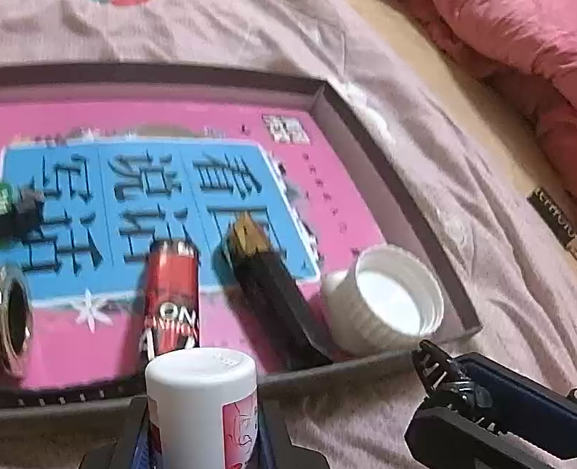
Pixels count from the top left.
Measure the spot at pixel [563, 128] to the spot at pixel [352, 237], straight line. In inches, please. Just the number. -> 19.0
Identify the one closer to the camera: the spot at pixel [563, 128] or the spot at pixel [225, 301]. -> spot at pixel [225, 301]
Of the spot at pixel [352, 237] and the spot at pixel [526, 41], which one is farther from the camera? -> spot at pixel [526, 41]
Checking: how far is the spot at pixel [469, 367] from the spot at pixel [225, 301]? In inches, please. Just the number. -> 4.7
Looking at this photo, what's the depth of the spot at pixel [115, 0]? In inches, please. Just the number. -> 15.4
In this picture, how far from the camera is the spot at pixel [3, 258]? In inches, please. Just the number. -> 7.1
